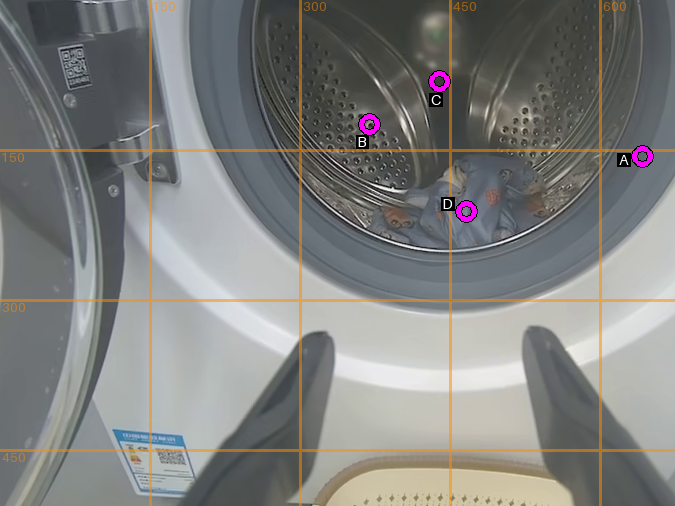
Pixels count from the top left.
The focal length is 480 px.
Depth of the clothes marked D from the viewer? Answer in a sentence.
The distance between the lens and the clothes marked D is 506 mm.
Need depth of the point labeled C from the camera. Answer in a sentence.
The point labeled C has a depth from the camera of 594 mm.
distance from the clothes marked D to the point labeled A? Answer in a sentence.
The distance of the clothes marked D from the point labeled A is about 220 mm.
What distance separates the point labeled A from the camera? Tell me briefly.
The point labeled A sits 299 mm from the camera.
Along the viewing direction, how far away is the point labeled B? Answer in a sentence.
The point labeled B has a depth from the camera of 594 mm.
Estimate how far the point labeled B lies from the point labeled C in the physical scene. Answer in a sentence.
The estimated distance from the point labeled B to the point labeled C is 105 mm.
